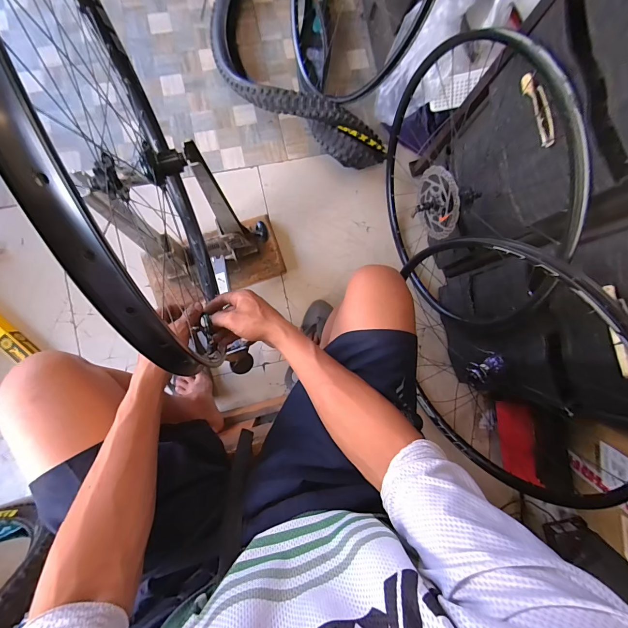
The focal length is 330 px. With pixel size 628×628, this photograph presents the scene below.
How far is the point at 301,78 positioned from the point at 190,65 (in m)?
0.35

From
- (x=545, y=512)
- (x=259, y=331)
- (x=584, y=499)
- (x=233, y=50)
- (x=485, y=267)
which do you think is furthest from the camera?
(x=233, y=50)

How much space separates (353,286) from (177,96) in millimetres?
947

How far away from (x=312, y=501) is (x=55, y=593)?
257mm

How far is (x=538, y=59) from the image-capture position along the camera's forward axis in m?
0.50

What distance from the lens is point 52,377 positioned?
43.6 cm

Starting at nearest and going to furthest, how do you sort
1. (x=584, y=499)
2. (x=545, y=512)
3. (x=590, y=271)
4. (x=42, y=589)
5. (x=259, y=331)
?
(x=42, y=589) < (x=259, y=331) < (x=590, y=271) < (x=584, y=499) < (x=545, y=512)

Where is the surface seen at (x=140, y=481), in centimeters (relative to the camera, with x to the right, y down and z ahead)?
(-19.2, 18.5, 36.9)

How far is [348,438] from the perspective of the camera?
0.40 m

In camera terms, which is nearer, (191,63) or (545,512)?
(545,512)

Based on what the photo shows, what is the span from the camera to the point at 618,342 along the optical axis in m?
0.49

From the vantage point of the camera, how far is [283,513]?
1.365ft

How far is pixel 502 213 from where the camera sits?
2.392 feet

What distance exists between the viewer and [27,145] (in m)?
0.21

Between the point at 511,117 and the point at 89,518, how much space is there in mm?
830

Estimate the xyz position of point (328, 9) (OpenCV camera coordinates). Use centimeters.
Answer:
(4.6, -97.0, 106.3)

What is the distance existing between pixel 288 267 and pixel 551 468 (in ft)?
2.80

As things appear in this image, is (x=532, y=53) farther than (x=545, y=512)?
No

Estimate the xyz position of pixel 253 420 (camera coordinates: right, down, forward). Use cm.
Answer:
(-15.3, 27.0, 84.2)

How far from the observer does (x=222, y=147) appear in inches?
40.25

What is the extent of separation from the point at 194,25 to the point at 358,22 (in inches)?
20.59

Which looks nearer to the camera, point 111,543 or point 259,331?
point 111,543

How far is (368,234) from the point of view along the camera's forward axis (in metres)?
1.03
